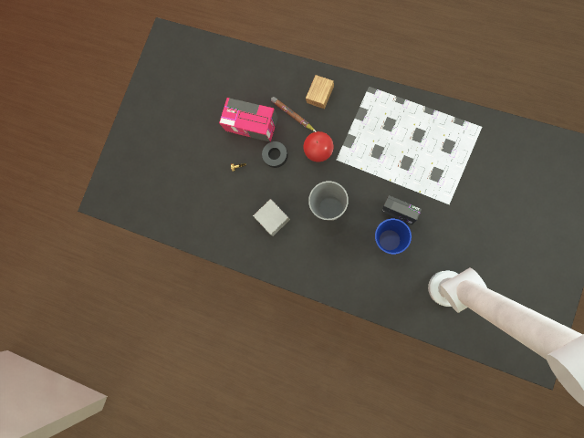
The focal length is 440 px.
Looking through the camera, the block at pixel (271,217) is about 108 centimetres away.
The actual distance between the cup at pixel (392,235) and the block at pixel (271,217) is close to 30 centimetres.
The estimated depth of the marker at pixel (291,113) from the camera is 113 centimetres.
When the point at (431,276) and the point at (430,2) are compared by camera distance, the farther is the point at (430,2).
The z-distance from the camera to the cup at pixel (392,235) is 106 centimetres.
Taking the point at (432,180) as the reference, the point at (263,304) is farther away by 71 centimetres.
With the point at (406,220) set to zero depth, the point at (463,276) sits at -19 centimetres.
